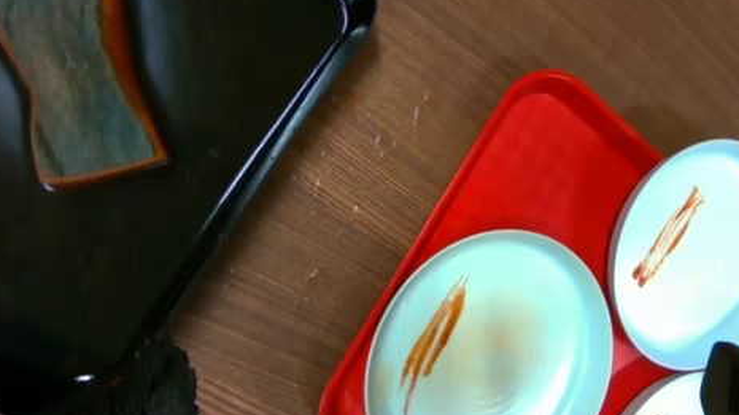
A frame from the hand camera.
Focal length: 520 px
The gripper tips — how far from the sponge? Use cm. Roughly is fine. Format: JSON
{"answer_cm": 23}
